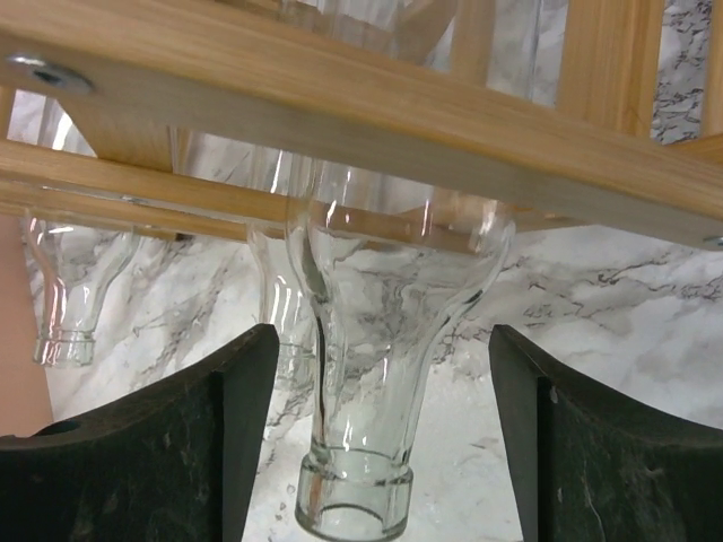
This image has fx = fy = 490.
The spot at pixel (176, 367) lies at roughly 13.7 inches from the camera.
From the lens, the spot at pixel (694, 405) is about 8.1 inches away.
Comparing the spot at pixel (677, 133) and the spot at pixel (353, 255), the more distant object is the spot at pixel (677, 133).
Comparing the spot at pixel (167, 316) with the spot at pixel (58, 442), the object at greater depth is the spot at pixel (167, 316).
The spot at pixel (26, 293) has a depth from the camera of 16.7 inches.
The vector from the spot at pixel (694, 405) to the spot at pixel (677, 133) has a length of 5.0 inches.
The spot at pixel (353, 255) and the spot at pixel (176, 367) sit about 10.6 inches from each other.
